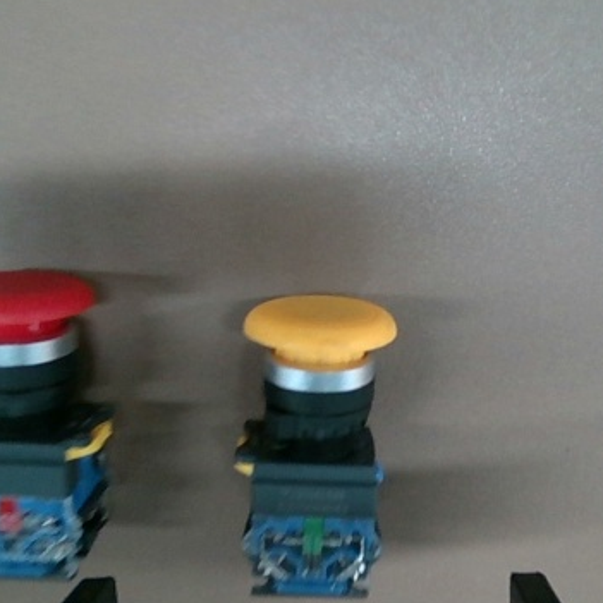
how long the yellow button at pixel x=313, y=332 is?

about 3.9 centimetres

